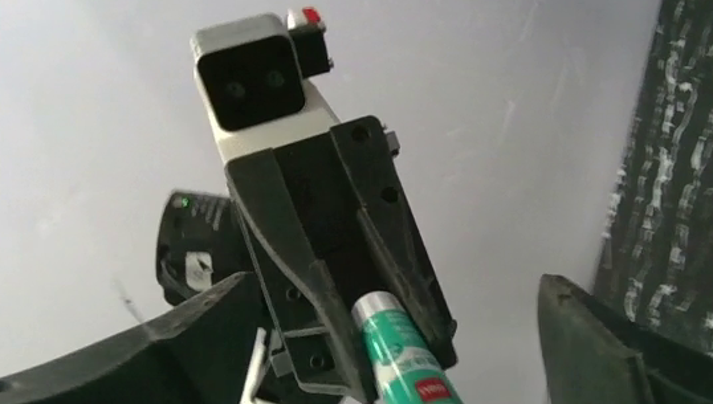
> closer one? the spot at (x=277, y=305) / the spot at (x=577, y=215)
spot at (x=277, y=305)
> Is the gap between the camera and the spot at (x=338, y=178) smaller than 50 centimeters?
yes
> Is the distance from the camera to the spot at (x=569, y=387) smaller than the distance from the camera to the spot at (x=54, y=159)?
yes
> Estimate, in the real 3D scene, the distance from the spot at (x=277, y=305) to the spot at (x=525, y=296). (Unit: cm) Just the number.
62.7
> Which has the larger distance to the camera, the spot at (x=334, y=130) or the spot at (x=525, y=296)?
spot at (x=525, y=296)
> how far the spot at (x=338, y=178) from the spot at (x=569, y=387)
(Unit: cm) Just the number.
16.3
